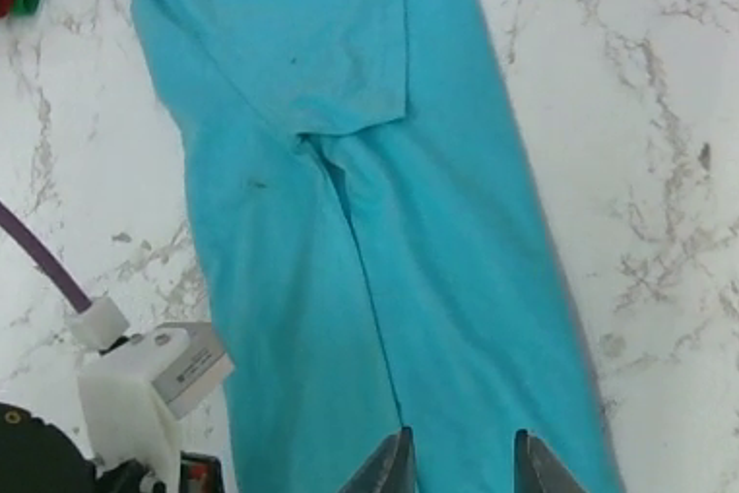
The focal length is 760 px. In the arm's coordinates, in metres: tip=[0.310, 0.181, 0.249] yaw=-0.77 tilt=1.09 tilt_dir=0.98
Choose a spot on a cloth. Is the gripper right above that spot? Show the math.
Cloth: at (386, 288)
Spot straight below the gripper: (616, 479)
Gap right in the picture ~ -0.119 m
Gap up in the picture ~ 0.104 m
Picture right, in the arm's axes = (cos(yaw), sin(yaw)) = (cos(-0.77), sin(-0.77)) = (0.718, -0.696)
Picture up, in the arm's axes = (-sin(yaw), cos(yaw)) = (0.696, 0.718)
Move = gap right * picture right + gap up * picture up = -0.119 * (0.718, -0.696) + 0.104 * (0.696, 0.718) = (-0.013, 0.157) m
New position = tip + move = (0.310, 0.181) + (-0.013, 0.157) = (0.297, 0.338) m
Distance to move = sqrt((-0.013)**2 + 0.157**2) = 0.158 m
Lined up (within 0.02 m)? 0.158 >= 0.02, so no
